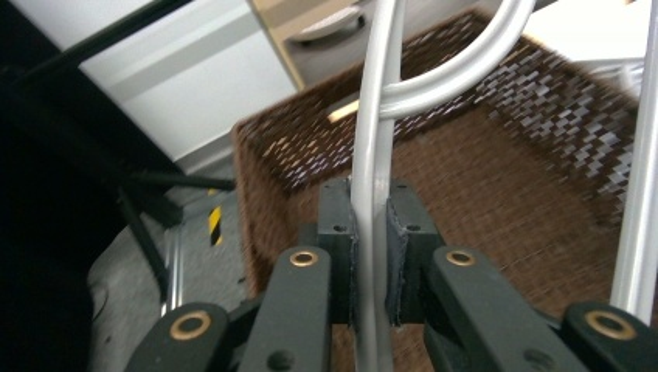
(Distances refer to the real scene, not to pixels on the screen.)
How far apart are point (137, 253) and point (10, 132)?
59.7 cm

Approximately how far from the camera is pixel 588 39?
1.287ft

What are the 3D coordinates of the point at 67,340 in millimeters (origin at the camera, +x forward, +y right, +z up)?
(1086, -853, -504)

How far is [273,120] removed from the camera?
334mm

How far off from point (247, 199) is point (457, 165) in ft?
0.704

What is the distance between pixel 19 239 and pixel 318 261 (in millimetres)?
1359

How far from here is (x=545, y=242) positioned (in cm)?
27.3

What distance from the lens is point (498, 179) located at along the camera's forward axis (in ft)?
1.053

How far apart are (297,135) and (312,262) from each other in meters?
0.295

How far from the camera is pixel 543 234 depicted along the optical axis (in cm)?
27.6

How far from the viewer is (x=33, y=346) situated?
3.217 feet

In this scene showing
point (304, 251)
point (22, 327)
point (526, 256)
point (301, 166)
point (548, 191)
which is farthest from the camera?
point (22, 327)

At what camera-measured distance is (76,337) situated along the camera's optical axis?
3.679 feet

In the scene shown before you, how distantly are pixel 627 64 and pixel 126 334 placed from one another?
142.7 centimetres

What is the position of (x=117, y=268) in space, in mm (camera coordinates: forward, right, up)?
(1335, -850, -334)

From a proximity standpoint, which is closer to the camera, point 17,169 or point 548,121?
point 548,121

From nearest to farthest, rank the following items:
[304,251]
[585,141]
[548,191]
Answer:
[304,251] < [585,141] < [548,191]

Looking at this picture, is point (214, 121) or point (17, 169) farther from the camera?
point (214, 121)

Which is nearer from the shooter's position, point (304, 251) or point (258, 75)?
point (304, 251)

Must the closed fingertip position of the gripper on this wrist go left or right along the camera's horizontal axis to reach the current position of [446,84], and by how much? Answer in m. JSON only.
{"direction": "right", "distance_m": 0.022}

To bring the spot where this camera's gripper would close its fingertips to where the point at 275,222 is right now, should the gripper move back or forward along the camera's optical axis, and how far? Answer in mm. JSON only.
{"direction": "forward", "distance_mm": 200}

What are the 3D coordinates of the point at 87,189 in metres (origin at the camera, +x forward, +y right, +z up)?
(1.130, -0.819, -0.015)

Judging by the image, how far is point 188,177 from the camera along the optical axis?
1.311 m

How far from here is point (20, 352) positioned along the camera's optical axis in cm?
94.4

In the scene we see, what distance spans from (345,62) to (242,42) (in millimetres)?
567

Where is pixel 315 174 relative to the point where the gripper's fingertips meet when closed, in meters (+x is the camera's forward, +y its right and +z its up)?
(0.287, -0.026, 0.021)

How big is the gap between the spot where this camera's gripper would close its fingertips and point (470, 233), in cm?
22.4
